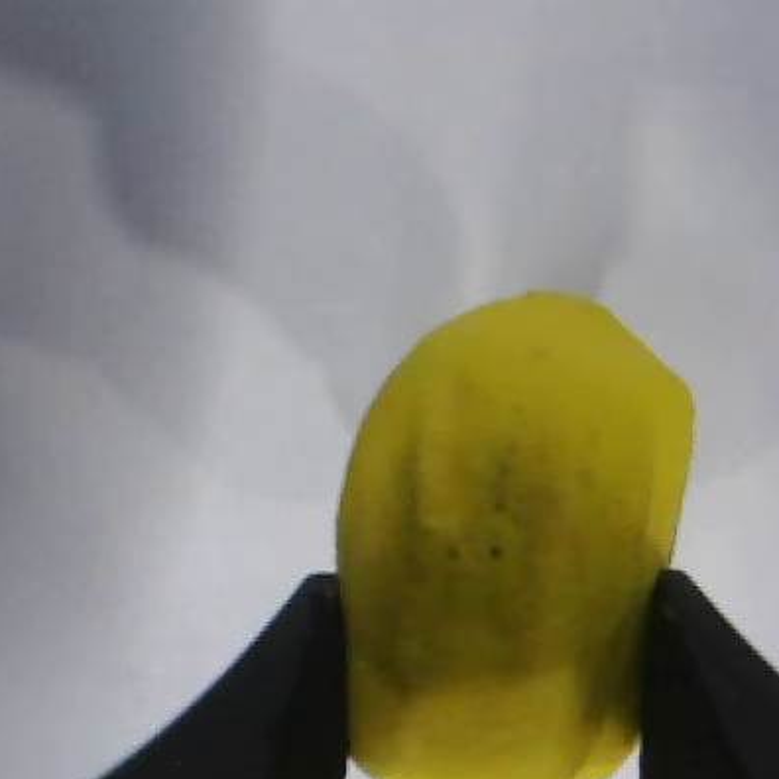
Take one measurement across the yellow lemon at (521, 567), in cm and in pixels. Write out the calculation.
Physical size: about 3.6 cm
Edges: (339, 532), (650, 592)
Apparent size = sqrt((650 - 339)^2 + (592 - 532)^2) = 317 px
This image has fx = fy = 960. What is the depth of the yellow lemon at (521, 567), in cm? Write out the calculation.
Depth = focal length * physical size / apparent size = 960 * 3.6 / 317 = 10.9 cm
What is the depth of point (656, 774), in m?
0.11
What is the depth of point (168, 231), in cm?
16.7
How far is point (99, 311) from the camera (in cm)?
16.9
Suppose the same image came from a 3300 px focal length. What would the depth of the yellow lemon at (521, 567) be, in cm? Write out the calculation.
Depth = focal length * physical size / apparent size = 3300 * 3.6 / 317 = 37.5 cm
